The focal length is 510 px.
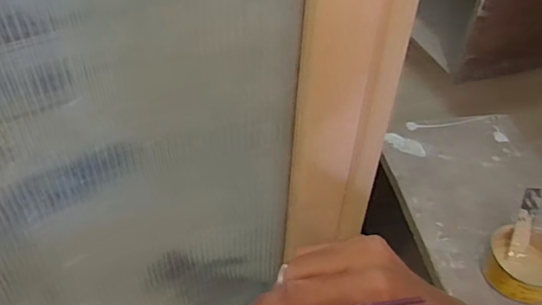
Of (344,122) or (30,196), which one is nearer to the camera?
(344,122)

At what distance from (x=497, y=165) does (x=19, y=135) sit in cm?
91.1

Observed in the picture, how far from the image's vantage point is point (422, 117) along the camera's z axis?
1564 millimetres

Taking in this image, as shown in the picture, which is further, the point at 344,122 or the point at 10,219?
the point at 10,219

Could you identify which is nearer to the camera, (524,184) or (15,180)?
(524,184)

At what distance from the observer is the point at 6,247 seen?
3.390ft

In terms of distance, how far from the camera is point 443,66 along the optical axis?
1411 mm

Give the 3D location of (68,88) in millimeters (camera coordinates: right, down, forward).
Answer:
(-445, -140, 1116)

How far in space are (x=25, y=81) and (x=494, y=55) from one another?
1177 mm

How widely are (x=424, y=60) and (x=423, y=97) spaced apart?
4.99 inches

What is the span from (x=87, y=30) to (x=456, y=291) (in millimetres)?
920

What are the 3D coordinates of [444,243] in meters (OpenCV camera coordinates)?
(0.229, 0.119, 0.675)

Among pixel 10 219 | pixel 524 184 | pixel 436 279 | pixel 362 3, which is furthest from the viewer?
pixel 10 219

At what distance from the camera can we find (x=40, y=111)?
1.069 meters

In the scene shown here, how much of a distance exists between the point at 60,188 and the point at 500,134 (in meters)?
0.850

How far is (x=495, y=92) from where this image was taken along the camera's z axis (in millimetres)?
1579

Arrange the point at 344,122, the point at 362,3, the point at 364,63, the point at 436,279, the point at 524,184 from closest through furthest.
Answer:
the point at 362,3 < the point at 364,63 < the point at 344,122 < the point at 436,279 < the point at 524,184

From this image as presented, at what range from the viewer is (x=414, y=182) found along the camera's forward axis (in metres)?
0.751

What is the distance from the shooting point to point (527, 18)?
51.83 inches

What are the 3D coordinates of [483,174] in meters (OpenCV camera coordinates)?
(0.315, 0.033, 0.761)

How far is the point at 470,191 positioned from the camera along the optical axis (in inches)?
29.19

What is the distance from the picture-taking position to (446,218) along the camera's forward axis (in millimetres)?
698

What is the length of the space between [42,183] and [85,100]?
0.214 metres
